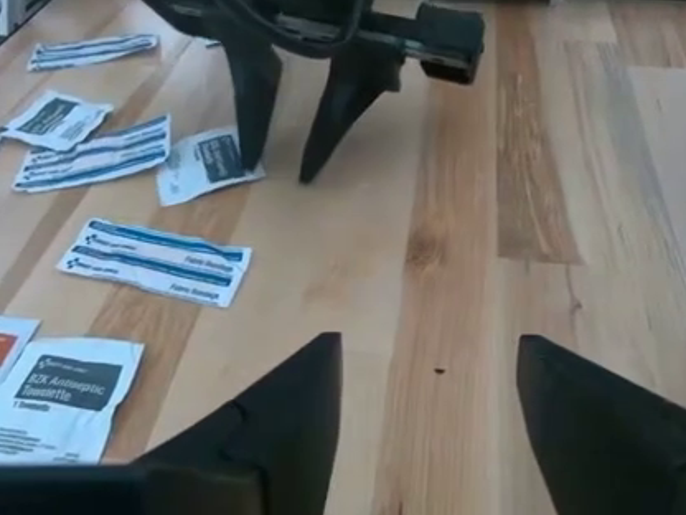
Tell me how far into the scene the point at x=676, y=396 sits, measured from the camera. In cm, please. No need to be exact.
About 20cm.
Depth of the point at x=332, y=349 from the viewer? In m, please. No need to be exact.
About 0.10m.
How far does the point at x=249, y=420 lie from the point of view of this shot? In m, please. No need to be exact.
About 0.07m.
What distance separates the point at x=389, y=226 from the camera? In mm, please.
About 271mm.
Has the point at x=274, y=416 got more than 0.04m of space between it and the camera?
Yes.
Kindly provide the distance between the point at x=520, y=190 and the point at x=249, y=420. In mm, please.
About 244mm.
